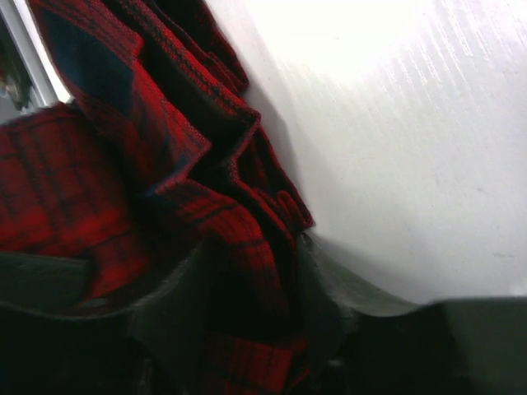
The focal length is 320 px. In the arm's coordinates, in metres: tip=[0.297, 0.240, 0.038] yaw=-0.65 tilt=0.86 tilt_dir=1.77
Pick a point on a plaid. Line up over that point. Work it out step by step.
Plaid: pixel (154, 77)
Where the gripper would land: (255, 240)
Error right in the image ≈ -0.035 m
Error up in the image ≈ 0.071 m
Image right, in the arm's axes = (cos(yaw), sin(yaw)) = (cos(-0.65), sin(-0.65)) = (0.796, -0.605)
Image up, in the arm's axes = (-sin(yaw), cos(yaw)) = (0.605, 0.796)
Move = error right × image right + error up × image up = -0.035 × (0.796, -0.605) + 0.071 × (0.605, 0.796) = (0.015, 0.078) m
Goal = tip + move = (0.297, 0.240) + (0.015, 0.078) = (0.312, 0.318) m
Length of the move = √(0.015² + 0.078²) = 0.079 m
Already lined up (within 0.02 m)? 0.079 ≥ 0.02, so no
